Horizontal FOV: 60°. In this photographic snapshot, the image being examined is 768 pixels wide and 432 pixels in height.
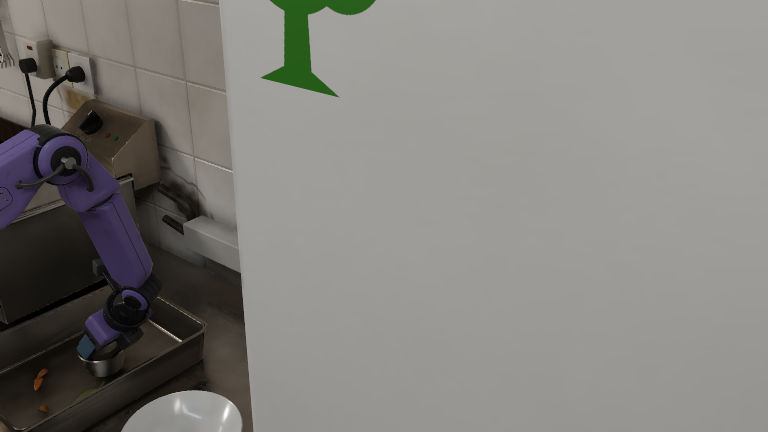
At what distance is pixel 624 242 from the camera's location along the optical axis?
244 mm

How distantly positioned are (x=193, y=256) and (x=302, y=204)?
1260 millimetres

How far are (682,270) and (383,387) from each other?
17.3cm

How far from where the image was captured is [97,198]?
90.7 centimetres

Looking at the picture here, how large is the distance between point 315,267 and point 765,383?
0.681 feet

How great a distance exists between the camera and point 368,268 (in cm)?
32.7

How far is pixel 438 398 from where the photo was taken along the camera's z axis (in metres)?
0.33

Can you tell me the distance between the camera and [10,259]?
1.24m

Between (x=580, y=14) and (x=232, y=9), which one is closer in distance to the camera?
(x=580, y=14)

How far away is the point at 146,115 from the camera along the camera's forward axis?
1.44 m

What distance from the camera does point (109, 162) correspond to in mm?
1375

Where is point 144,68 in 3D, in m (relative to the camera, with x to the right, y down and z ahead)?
(-0.497, -0.306, 1.390)

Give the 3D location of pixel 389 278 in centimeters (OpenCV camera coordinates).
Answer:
(0.3, 3.0, 32.1)

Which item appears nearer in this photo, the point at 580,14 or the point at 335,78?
the point at 580,14

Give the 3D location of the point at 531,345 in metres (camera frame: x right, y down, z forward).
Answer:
(0.063, 0.055, 0.285)

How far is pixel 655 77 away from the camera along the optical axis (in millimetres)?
217

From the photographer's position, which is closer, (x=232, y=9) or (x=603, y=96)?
(x=603, y=96)

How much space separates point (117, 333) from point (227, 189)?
39.2 cm

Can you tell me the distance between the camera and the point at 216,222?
55.92 inches

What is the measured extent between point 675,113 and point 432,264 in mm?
124

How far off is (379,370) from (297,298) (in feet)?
0.20

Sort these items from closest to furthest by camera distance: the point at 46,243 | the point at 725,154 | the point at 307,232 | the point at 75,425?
the point at 725,154 → the point at 307,232 → the point at 75,425 → the point at 46,243

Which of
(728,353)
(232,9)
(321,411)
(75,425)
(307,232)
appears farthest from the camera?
(75,425)
